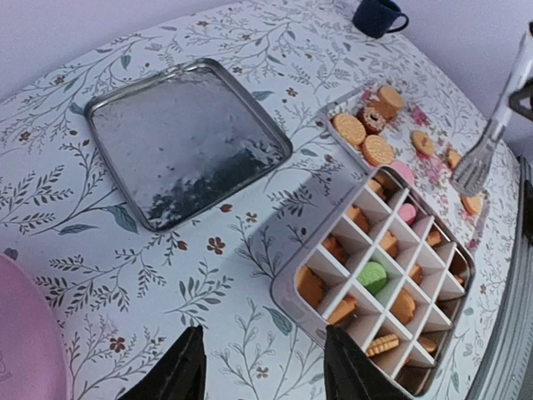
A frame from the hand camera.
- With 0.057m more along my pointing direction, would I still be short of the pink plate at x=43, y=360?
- no
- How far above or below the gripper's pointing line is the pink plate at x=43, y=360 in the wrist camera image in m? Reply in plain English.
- Go 0.108m down.
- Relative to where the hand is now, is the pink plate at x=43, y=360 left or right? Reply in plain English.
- Confirmed: left.
